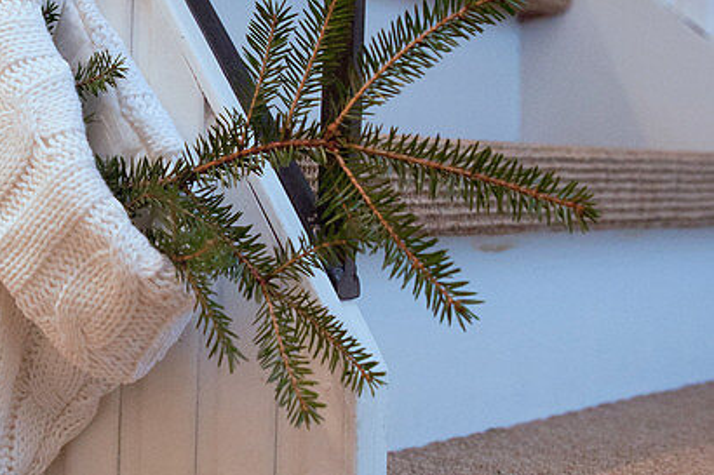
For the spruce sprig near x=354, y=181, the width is 7.2 in.
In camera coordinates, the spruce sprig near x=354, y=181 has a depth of 32.8 in.
